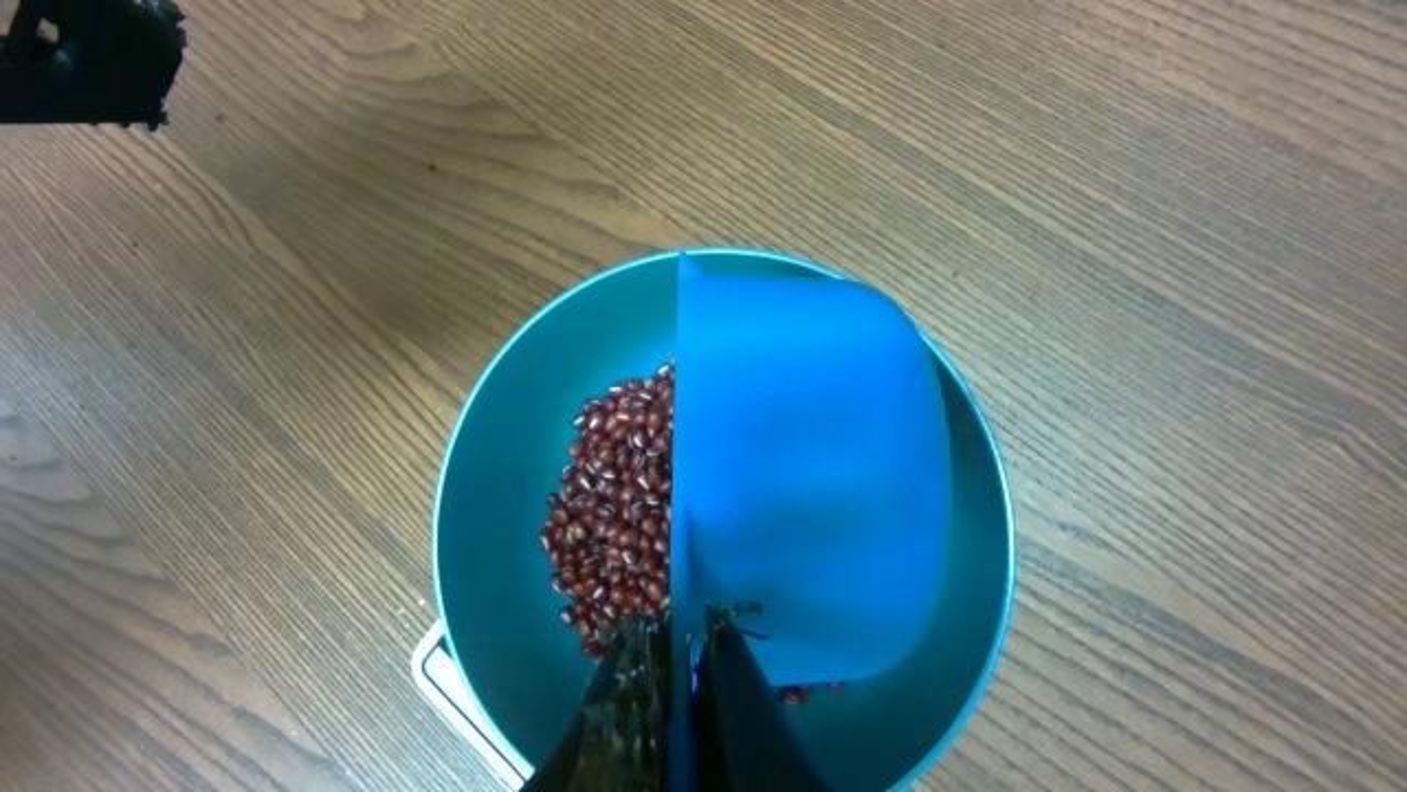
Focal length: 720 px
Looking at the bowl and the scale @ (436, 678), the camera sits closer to the bowl.
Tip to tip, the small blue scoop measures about 7.2 centimetres.
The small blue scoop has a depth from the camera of 11.3 centimetres.
